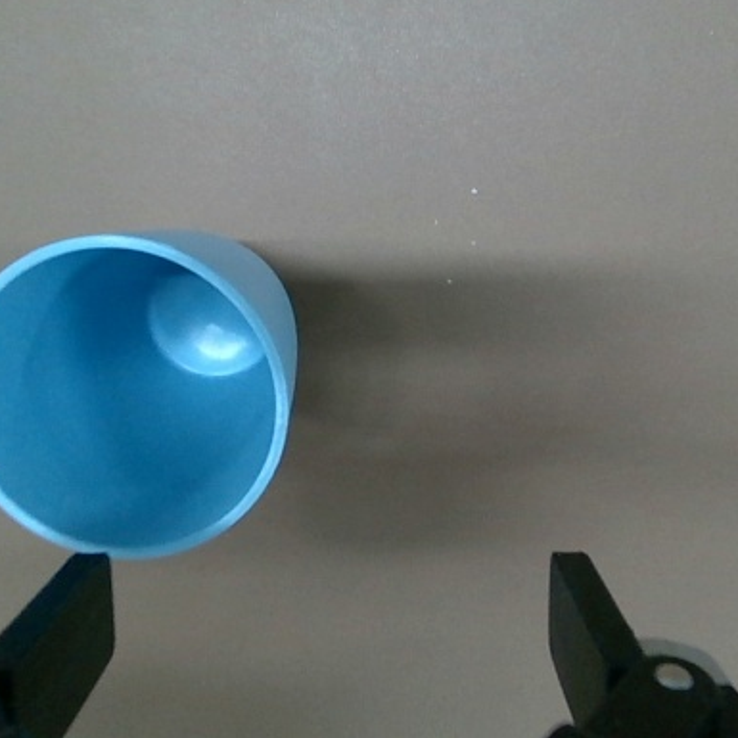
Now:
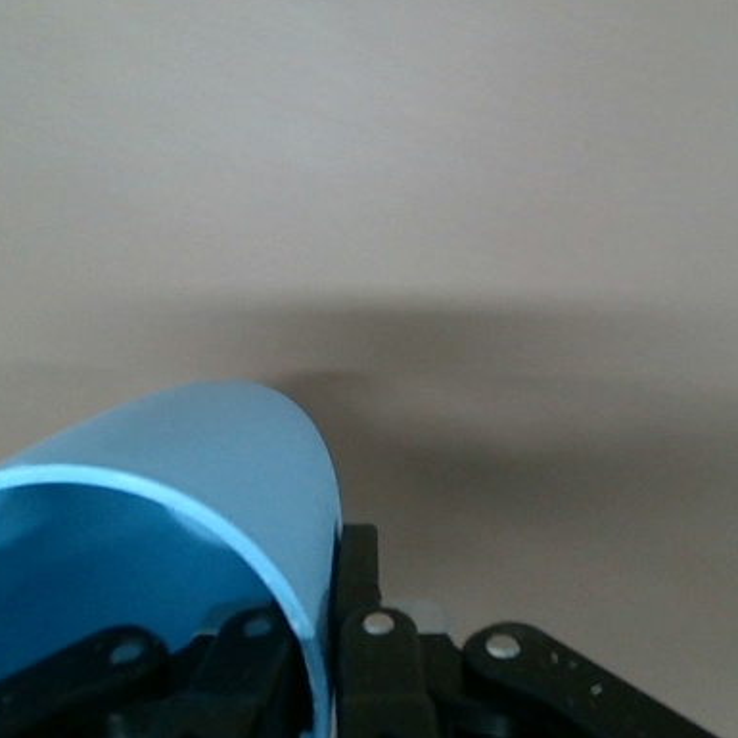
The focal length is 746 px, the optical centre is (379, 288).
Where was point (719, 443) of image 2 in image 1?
out of view
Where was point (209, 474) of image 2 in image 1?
moved
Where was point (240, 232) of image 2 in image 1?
out of view
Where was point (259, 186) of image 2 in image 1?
out of view
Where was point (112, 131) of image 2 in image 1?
[693, 27]
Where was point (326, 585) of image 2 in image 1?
on the gripper
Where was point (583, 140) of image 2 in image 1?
out of view
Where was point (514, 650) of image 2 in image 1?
on the gripper
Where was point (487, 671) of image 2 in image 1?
on the gripper
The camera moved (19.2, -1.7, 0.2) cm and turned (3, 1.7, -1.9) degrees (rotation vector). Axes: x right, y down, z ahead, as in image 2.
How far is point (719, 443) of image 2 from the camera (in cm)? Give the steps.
Same point in image 1: out of view, so can't triangulate
Estimated depth ≈ 27.6 cm
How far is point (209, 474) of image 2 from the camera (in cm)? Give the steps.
Same point in image 1: it moved, so can't triangulate
Estimated depth ≈ 12.9 cm
